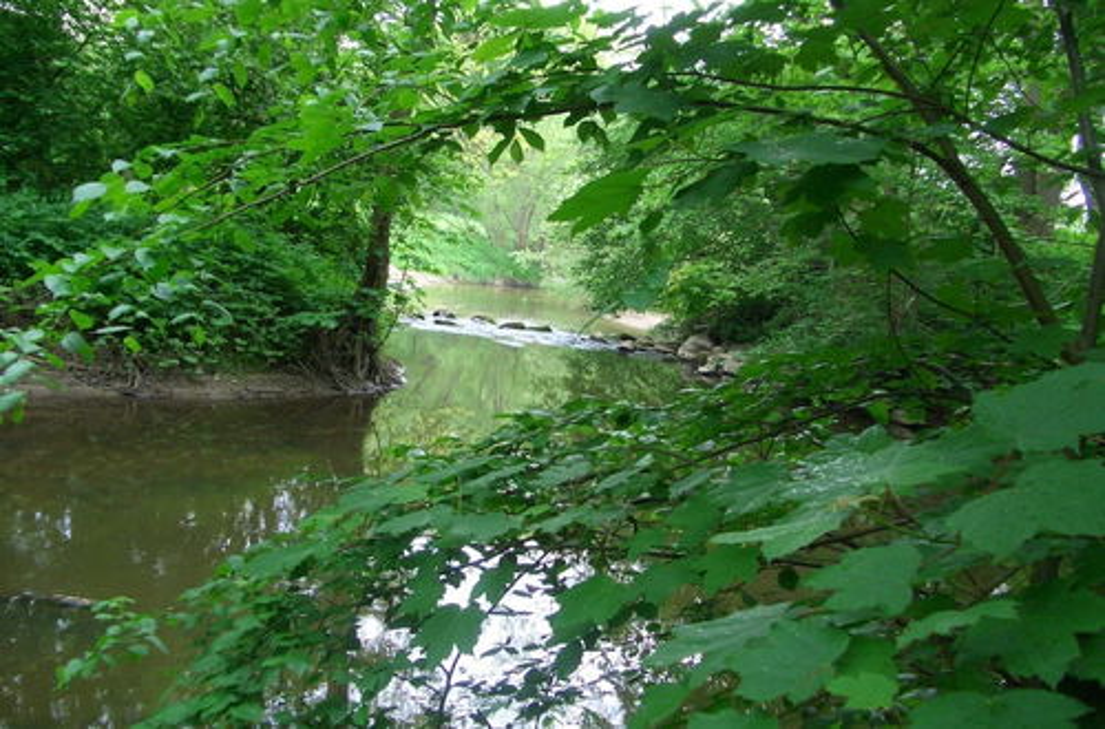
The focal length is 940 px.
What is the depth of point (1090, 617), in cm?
325.8
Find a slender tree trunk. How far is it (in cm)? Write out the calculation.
Position in the image: (966, 184)
Endpoints: (840, 1), (1055, 321)
Size in pixels = sqrt((1055 - 840)^2 + (321 - 1)^2) = 386 px
Physical size ≈ 180.0 cm
Depth = focal length * physical size / size in pixels = 940 * 180.0 / 386 = 438.3 cm
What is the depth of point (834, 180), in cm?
381.2
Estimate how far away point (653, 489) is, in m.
4.569
